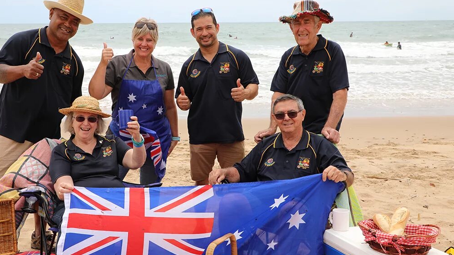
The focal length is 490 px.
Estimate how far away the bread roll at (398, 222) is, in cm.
315.0
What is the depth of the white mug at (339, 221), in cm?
348.4
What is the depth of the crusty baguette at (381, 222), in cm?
322.9
